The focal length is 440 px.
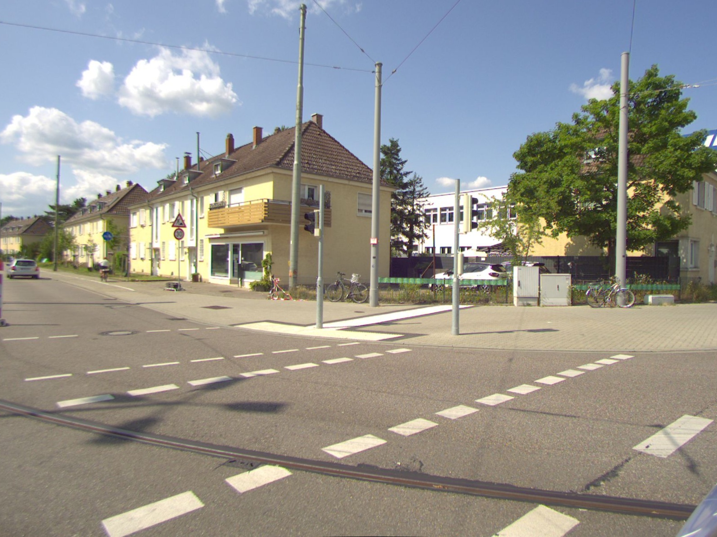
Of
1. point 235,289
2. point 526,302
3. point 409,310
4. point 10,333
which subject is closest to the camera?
point 10,333

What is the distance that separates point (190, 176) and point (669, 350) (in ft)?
112

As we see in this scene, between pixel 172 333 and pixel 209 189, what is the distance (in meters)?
21.5

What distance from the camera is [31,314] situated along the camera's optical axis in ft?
42.8

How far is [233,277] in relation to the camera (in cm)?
2791

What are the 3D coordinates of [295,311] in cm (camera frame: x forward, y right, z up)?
(1426, -202, -133)

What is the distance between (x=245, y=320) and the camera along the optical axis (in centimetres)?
1258

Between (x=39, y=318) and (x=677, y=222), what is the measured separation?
73.7 ft

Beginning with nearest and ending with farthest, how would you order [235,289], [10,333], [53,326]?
[10,333] → [53,326] → [235,289]

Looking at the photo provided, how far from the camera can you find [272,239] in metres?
23.7

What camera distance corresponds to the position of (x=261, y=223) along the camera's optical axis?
23.1 m

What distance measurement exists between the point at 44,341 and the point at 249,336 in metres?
3.83

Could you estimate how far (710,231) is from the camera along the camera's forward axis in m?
21.9

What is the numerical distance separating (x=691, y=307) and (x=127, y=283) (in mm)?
30294

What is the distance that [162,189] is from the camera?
1571 inches

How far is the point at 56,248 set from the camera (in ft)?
198

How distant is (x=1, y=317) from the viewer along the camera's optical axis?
12.1 metres

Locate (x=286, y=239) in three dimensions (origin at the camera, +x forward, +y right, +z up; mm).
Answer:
(24216, -3919, 1507)

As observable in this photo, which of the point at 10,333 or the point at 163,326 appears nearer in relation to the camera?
the point at 10,333

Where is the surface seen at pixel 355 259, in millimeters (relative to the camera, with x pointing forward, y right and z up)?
(27493, -214, 533)

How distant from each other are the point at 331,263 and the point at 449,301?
11.3 metres

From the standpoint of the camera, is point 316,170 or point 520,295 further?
point 316,170

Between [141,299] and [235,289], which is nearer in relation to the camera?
[141,299]
